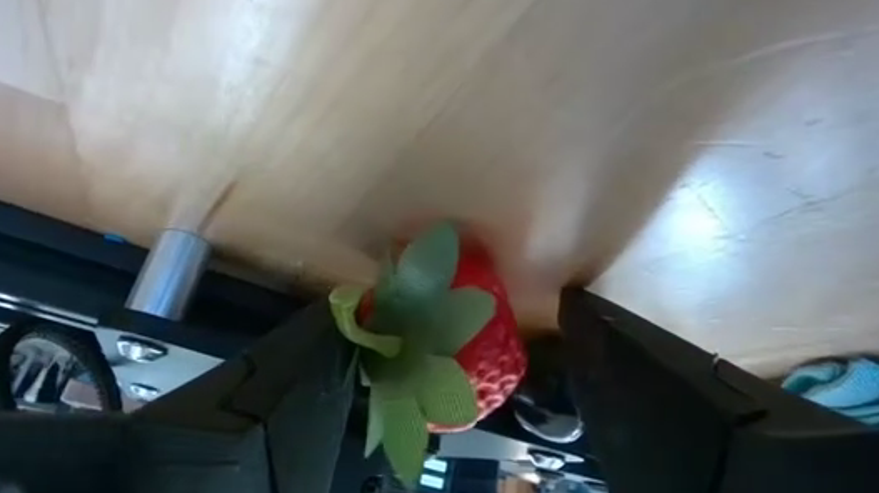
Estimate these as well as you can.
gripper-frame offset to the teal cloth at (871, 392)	0.087 metres to the right, then 0.019 metres down, then 0.002 metres back
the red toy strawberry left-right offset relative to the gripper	0.007 metres to the left
